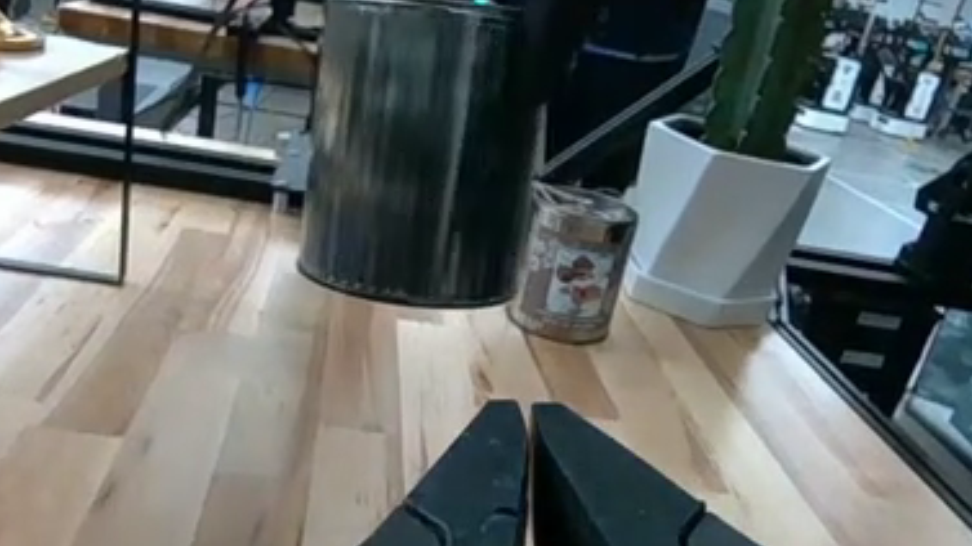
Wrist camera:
1. How wide is the silver-grey metal jar near x=424, y=124 from the gripper's point of view?
0.068 metres
2. i need the depth for the silver-grey metal jar near x=424, y=124
0.241 metres
